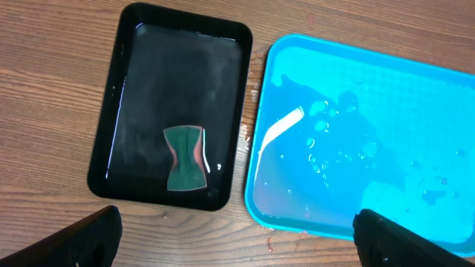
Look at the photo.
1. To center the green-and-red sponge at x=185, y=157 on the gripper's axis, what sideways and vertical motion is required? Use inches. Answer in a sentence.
In the gripper frame, pointing the fingers straight at the green-and-red sponge at x=185, y=157 calls for a shift of 2.9 in to the left and 4.1 in down.
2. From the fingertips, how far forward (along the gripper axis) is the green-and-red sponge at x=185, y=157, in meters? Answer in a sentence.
Projected onto the approach axis, the distance from the fingertips to the green-and-red sponge at x=185, y=157 comes to 0.216 m.
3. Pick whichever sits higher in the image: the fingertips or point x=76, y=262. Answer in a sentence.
The fingertips are higher in the image.
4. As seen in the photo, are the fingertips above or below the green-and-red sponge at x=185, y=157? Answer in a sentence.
The fingertips appear below the green-and-red sponge at x=185, y=157 in the photo.
